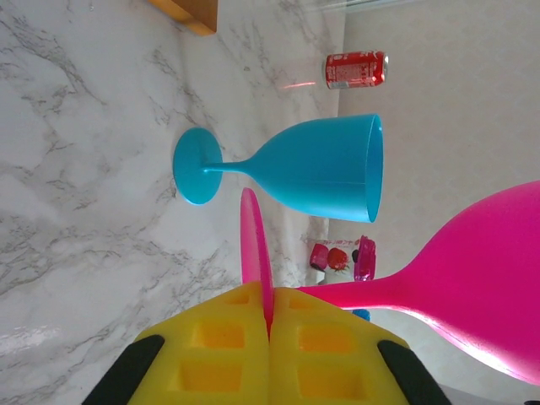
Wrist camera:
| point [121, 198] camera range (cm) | 24.3 |
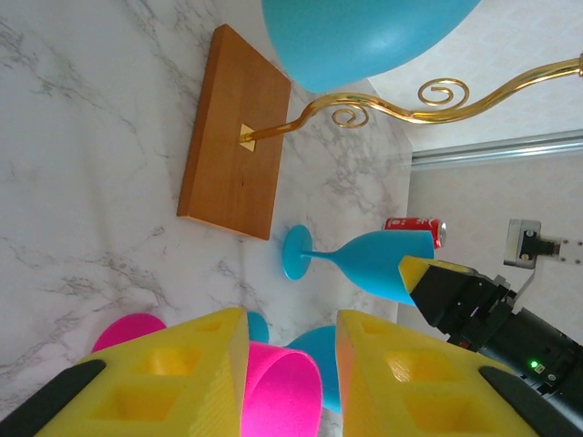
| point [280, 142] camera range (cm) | 44.5 |
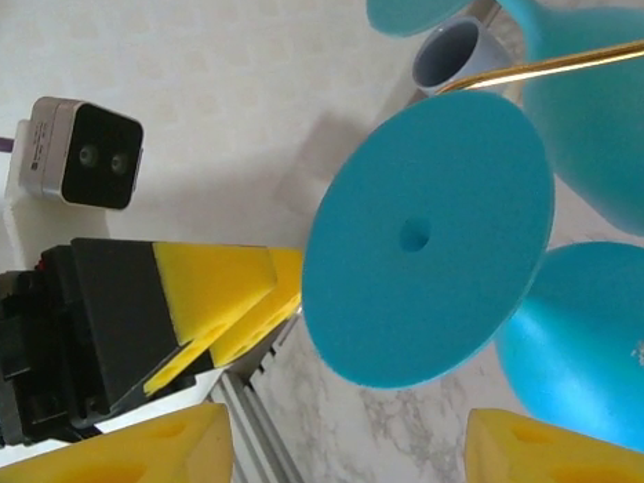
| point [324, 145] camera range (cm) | 72.6 |
